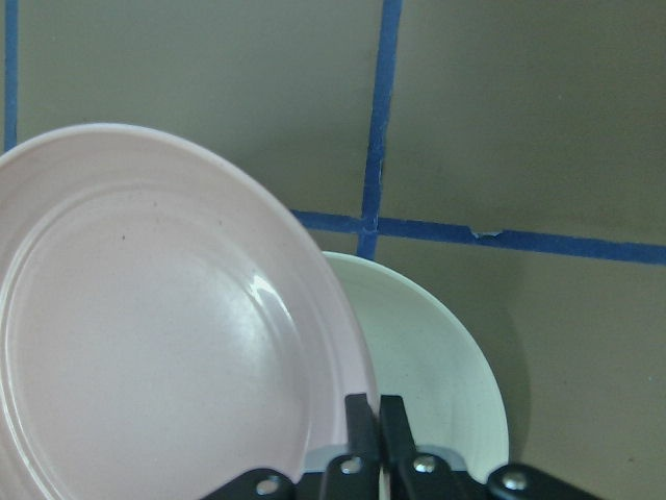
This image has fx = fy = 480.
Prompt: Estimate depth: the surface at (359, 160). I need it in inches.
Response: approximately 10.5 in

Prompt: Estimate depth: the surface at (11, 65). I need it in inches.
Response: approximately 12.2 in

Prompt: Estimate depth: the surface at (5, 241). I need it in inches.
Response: approximately 8.1 in

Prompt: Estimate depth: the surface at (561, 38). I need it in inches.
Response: approximately 9.4 in

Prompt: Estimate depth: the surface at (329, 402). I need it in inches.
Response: approximately 7.2 in

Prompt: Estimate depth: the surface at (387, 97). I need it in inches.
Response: approximately 10.3 in

